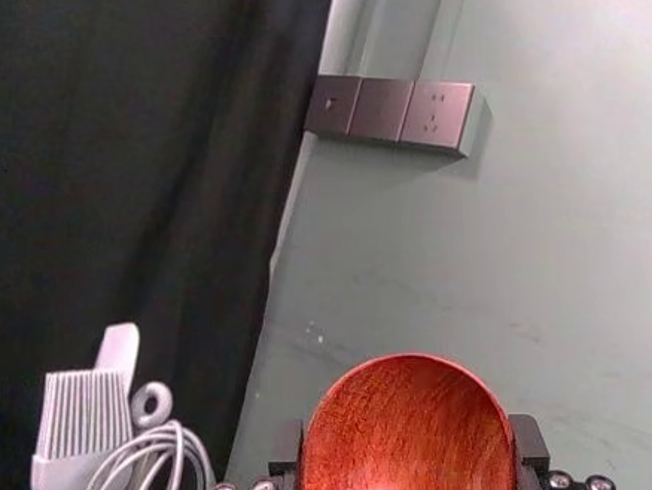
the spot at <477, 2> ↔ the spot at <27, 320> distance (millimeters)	723
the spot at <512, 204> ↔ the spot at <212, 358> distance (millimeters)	488
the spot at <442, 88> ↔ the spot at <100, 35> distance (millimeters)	437
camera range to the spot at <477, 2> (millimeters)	769
